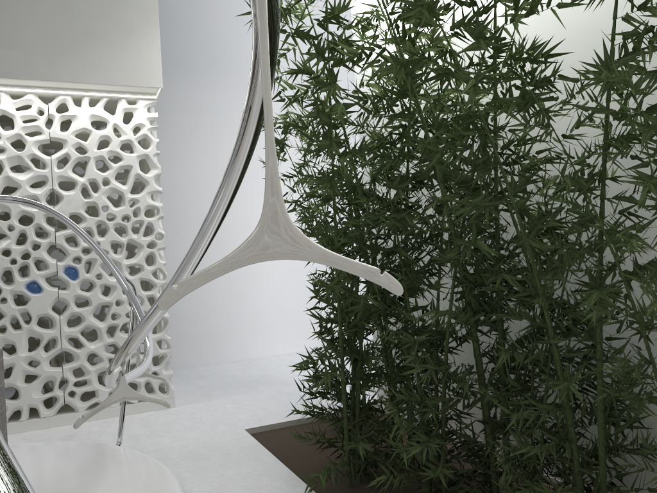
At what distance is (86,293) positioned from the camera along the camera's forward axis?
17.9ft

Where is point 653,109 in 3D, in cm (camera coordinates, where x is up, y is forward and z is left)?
(50, 207, -118)

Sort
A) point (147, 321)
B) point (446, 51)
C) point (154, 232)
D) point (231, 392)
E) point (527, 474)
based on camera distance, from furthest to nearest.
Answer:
point (231, 392) → point (154, 232) → point (446, 51) → point (527, 474) → point (147, 321)

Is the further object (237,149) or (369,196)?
(369,196)

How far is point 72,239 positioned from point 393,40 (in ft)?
15.8

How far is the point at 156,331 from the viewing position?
229 inches

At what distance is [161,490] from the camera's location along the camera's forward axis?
3203mm

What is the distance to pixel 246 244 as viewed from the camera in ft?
3.16

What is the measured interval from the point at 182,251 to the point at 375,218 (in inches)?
203

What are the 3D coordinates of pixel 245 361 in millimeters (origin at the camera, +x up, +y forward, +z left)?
(-1647, 8181, 1195)

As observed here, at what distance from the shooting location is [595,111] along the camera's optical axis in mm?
1854

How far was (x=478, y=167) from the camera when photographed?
2.59 metres

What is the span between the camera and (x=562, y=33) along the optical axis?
10.4 feet

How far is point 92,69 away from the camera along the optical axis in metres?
5.16

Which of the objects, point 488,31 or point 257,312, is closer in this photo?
point 488,31

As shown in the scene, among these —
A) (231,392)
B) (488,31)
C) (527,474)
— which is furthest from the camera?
(231,392)

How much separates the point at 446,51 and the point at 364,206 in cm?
105

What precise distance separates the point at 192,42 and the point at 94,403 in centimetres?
522

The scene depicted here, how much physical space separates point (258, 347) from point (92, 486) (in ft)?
16.8

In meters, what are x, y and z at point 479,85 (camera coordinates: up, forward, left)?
(1.08, 3.80, -1.01)

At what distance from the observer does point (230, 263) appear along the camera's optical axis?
0.96 meters

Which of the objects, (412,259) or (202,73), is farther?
(202,73)

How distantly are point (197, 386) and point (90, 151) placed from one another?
290 centimetres
